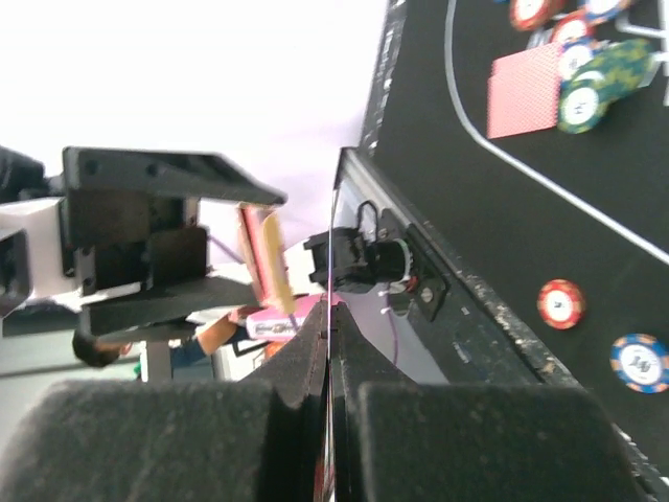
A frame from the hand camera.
Quick check: width of the red chip seen at x=560, y=303? Tell me briefly.
Around 4.0 centimetres, I'd say.
Quick one: depth of the red chip seen at x=560, y=303? Tell me briefly.
Estimated at 35.2 centimetres.
